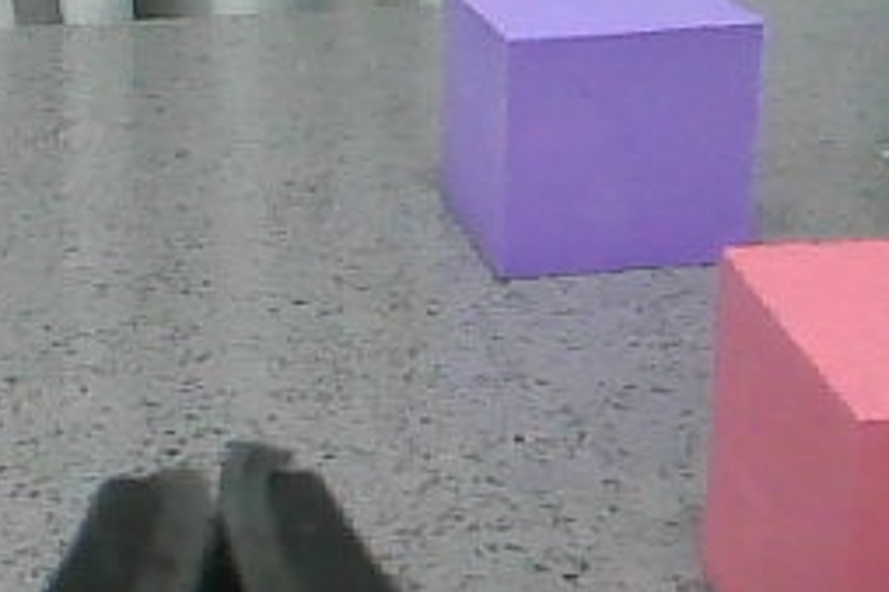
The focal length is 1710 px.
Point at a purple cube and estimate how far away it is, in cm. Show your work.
Location: (603, 92)
Edge pixels: (442, 122), (757, 122)
Apparent size = 757 - 442 = 315 px
Actual size ~ 8.0 cm
Distance = focal length * actual size / apparent size = 1710 * 8.0 / 315 = 43.4 cm
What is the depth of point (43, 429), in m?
0.349
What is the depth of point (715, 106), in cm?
40.1
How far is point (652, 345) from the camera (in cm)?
37.4
